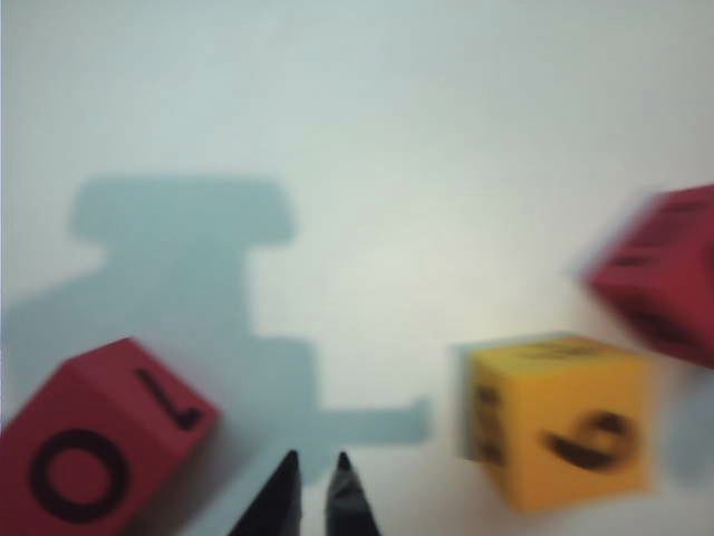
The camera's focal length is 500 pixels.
Q: Coming at the pink-red block near (100, 441) from the same side as the yellow block near (565, 414): is that the right or left in the camera image?
A: right
Q: A mislabeled point sits on the pink-red block near (100, 441) although it was supposed to mark the yellow block near (565, 414). Is the mistake an offset to the left or right?
A: left
